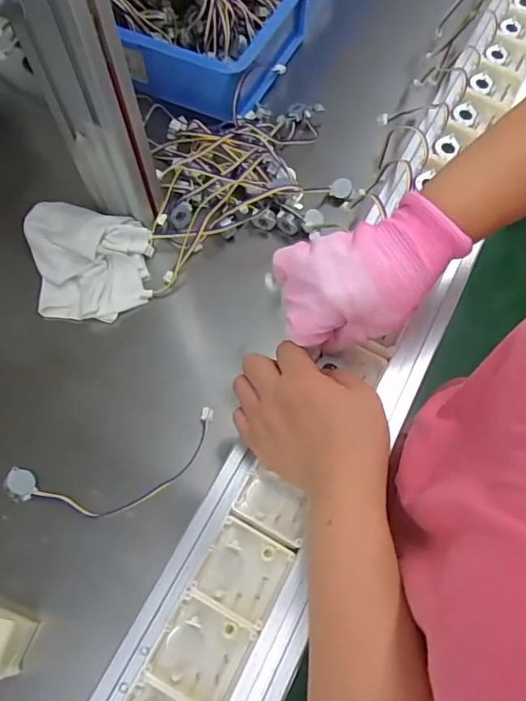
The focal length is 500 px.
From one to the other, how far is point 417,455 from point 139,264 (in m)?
0.384

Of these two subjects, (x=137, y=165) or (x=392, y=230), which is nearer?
(x=392, y=230)

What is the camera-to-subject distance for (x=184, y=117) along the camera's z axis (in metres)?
0.672

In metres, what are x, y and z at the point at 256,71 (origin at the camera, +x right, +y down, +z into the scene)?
(-0.008, -0.382, 0.680)

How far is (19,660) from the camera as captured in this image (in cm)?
40.7

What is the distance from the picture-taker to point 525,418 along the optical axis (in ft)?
0.750

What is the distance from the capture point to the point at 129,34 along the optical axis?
2.046ft

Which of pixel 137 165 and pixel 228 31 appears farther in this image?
pixel 228 31

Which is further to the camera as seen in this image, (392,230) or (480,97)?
(480,97)

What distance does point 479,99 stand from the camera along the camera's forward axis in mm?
496

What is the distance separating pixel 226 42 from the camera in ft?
2.167

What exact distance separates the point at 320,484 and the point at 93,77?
0.391 m

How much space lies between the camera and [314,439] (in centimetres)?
30.0

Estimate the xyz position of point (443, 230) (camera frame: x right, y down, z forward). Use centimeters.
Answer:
(11.3, -7.5, 31.0)

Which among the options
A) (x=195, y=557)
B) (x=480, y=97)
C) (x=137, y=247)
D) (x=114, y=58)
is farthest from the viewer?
(x=137, y=247)

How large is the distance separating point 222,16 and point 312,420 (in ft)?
1.944

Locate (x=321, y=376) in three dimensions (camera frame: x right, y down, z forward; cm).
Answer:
(3.7, 1.7, 32.0)

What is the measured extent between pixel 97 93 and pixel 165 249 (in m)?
0.205

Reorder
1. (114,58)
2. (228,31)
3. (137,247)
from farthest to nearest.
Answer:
(228,31)
(137,247)
(114,58)

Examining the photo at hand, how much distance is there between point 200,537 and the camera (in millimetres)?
343

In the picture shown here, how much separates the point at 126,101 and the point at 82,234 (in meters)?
0.155

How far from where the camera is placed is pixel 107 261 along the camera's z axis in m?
0.561

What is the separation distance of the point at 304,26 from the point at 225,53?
0.156m
